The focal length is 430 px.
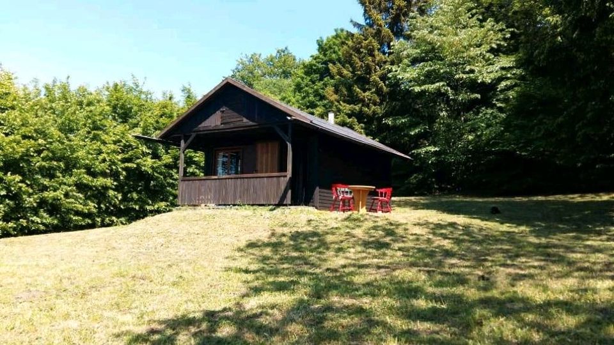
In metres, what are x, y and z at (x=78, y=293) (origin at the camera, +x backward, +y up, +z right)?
(-6.44, -1.83, -3.44)

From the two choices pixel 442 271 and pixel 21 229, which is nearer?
pixel 442 271

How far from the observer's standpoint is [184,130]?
1820cm

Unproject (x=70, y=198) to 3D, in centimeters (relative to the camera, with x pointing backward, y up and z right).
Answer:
(-1747, -106, -967)

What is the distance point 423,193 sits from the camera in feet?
95.0

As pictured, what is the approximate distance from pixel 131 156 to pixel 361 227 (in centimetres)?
1365

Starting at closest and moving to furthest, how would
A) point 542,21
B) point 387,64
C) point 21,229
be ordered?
point 21,229 → point 542,21 → point 387,64

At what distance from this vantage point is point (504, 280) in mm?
5922

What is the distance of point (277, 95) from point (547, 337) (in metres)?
46.6

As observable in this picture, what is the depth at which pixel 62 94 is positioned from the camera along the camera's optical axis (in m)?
23.8

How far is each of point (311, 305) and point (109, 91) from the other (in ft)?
72.6

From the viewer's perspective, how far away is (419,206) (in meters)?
18.5

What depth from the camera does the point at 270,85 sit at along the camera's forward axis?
5338 centimetres

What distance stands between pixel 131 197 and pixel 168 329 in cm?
1773

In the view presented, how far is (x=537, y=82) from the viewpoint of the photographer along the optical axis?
58.2ft

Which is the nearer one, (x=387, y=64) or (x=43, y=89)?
(x=43, y=89)

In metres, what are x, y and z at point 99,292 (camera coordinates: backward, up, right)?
(-6.46, -1.82, -3.14)

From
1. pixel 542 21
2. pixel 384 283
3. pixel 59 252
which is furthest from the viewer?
pixel 542 21

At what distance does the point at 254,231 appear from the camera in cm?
1168

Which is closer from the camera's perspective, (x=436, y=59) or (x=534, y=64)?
(x=534, y=64)

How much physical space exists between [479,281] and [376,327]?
2.32 m

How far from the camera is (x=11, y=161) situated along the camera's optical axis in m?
15.7

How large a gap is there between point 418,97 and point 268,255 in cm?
2336
